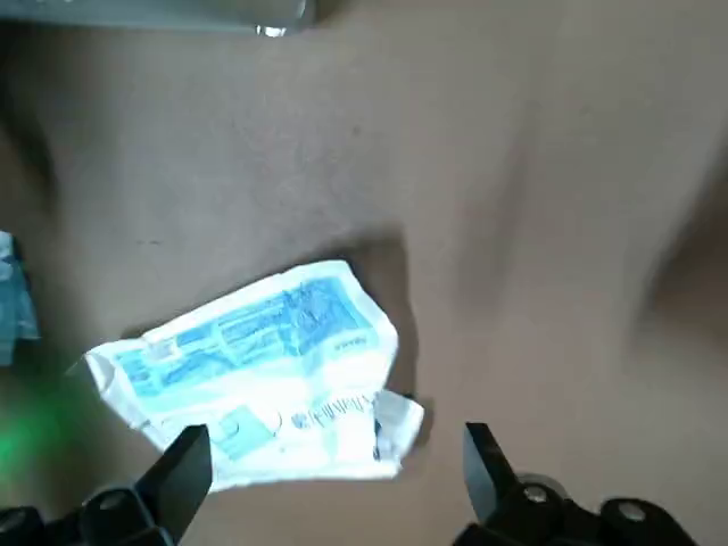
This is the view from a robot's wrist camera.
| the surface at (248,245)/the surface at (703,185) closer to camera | the surface at (703,185) |
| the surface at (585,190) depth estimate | 18.4 cm |
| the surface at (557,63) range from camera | 16.9 cm |
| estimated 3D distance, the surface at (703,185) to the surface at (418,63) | 12.3 cm |
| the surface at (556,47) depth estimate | 16.7 cm |
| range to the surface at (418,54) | 18.2 cm |
